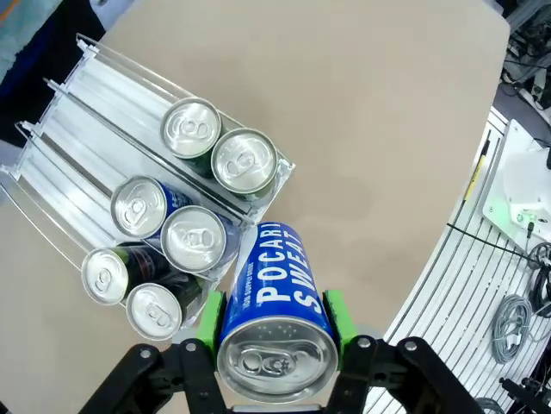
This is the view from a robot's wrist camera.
Operator: If a crop box centered on the green can at pixel (244, 159) were slid until it was centered on the blue beverage can at pixel (142, 202), would it slide left or right?
Robot: left
Operator: If the blue beverage can at pixel (142, 202) and the green can at pixel (244, 159) swapped places, would the blue beverage can at pixel (142, 202) end up farther left in the picture?
Robot: no
